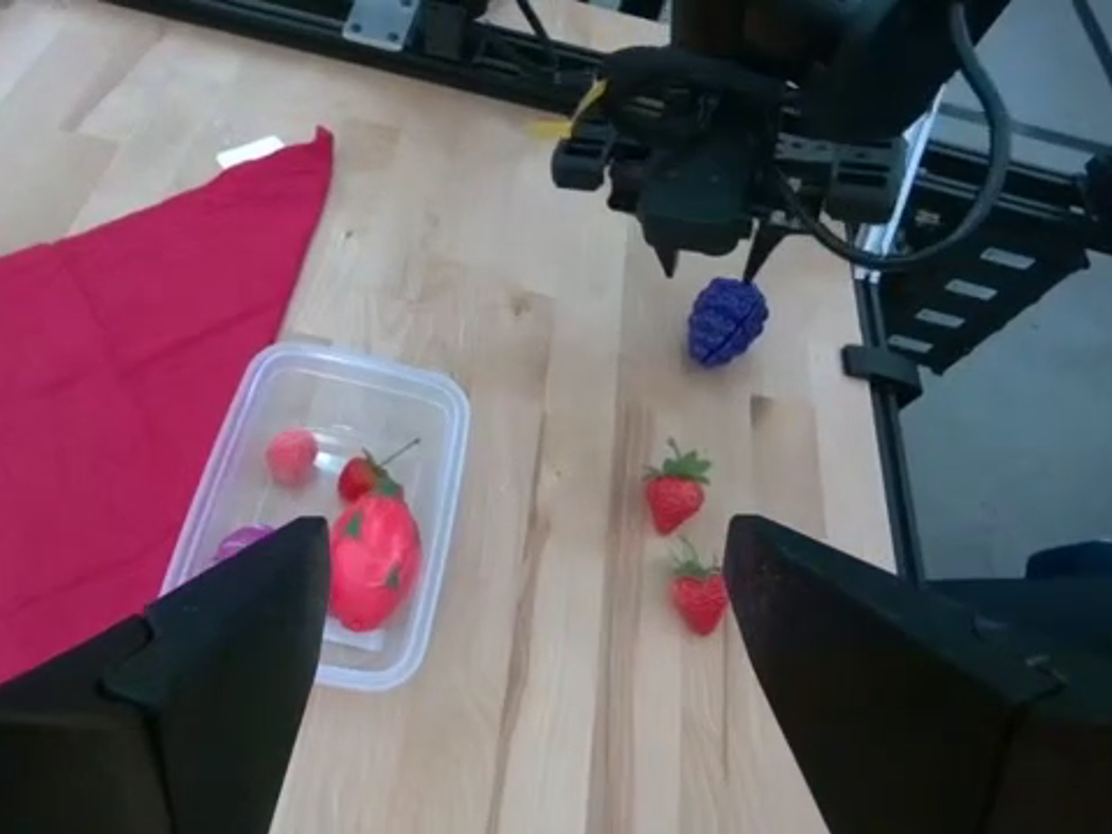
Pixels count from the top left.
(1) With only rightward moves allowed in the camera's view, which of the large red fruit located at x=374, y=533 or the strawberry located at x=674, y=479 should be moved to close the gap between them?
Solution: the large red fruit
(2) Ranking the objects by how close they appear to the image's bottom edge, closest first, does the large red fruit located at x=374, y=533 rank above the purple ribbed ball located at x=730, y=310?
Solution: yes
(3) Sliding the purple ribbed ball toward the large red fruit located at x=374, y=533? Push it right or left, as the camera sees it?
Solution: left
